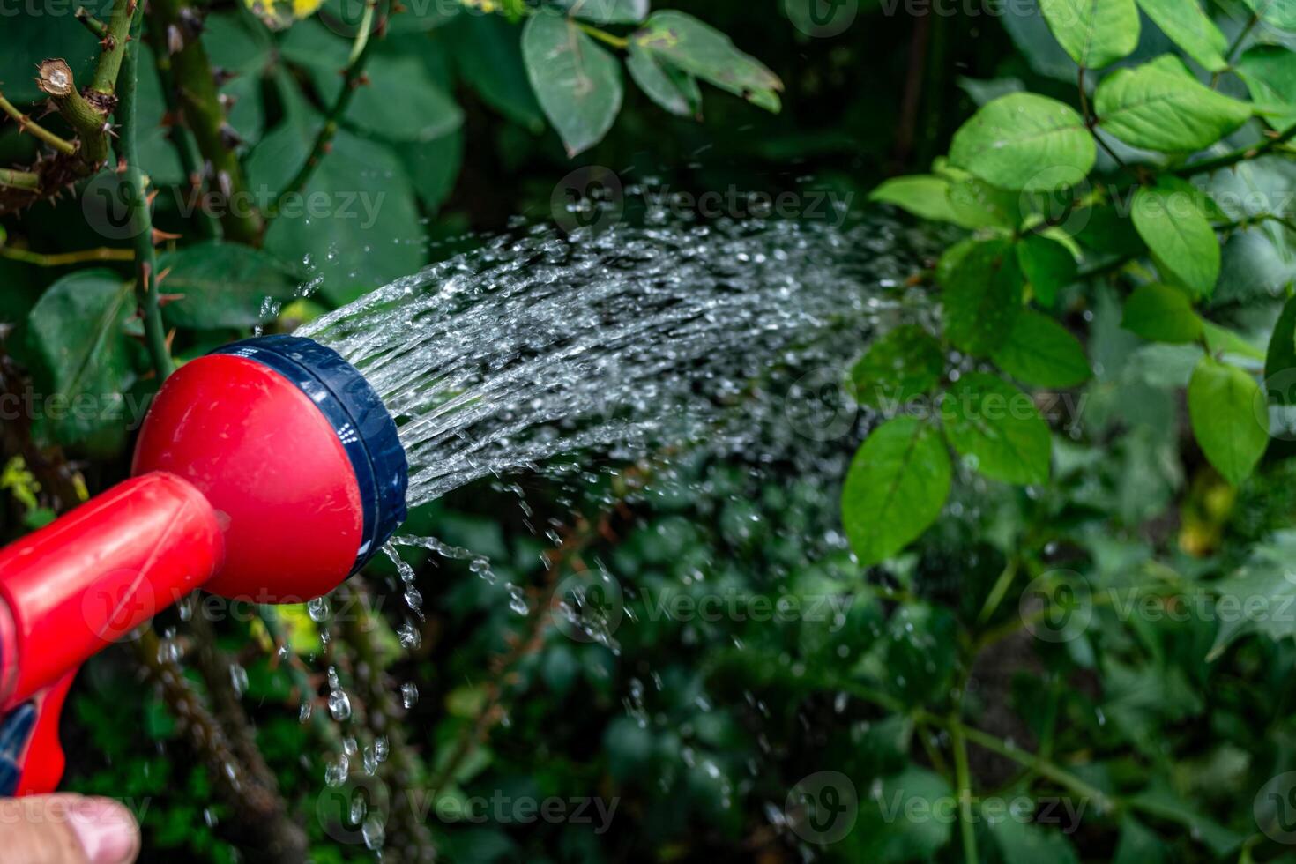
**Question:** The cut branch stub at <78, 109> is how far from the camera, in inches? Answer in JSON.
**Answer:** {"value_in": 15.4}

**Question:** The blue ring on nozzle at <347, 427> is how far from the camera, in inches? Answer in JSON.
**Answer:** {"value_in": 16.0}

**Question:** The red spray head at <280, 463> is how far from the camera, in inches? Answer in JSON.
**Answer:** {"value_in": 15.6}

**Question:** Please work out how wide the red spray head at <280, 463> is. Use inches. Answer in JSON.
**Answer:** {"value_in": 2.6}

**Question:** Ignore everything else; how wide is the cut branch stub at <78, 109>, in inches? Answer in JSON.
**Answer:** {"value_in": 0.5}

